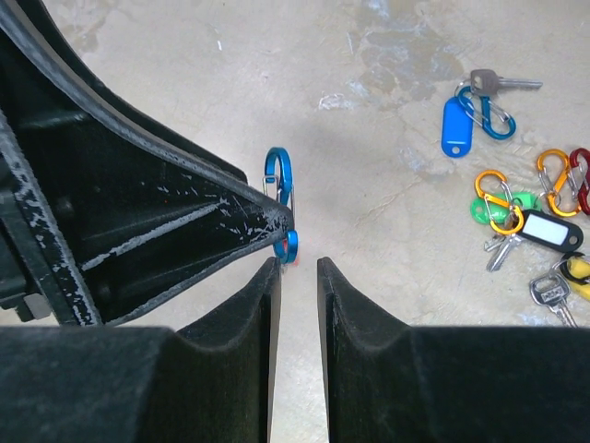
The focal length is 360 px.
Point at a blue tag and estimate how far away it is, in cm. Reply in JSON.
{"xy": [457, 125], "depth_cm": 27.9}
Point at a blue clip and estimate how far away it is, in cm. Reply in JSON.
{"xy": [489, 106], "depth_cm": 27.3}
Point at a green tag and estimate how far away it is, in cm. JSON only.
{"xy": [527, 200], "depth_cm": 26.7}
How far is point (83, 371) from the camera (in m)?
0.032
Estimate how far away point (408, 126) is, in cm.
28.7
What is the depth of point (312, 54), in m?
0.303
